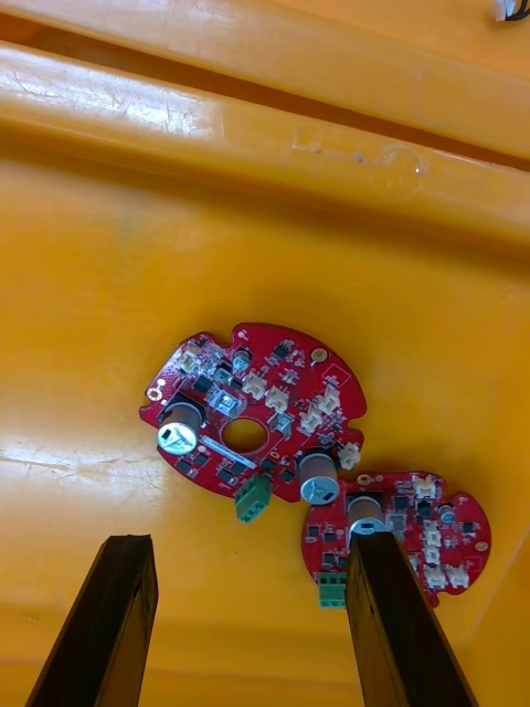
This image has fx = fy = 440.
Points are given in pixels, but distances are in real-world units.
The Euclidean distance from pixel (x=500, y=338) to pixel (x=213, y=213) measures 13.4 centimeters.
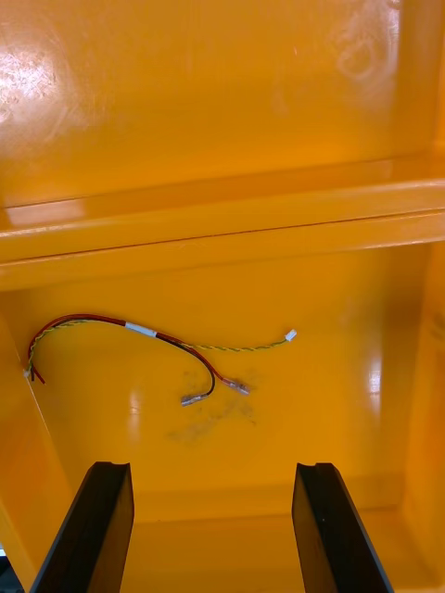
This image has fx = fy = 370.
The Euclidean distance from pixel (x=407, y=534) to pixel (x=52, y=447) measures 31.8 centimeters.
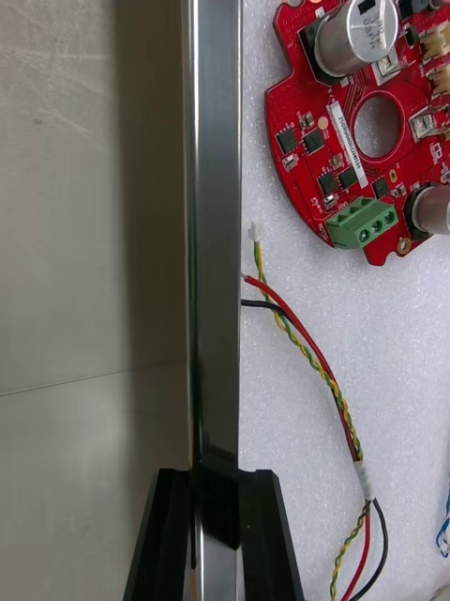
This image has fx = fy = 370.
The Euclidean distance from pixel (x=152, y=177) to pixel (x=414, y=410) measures 17.8 centimeters.
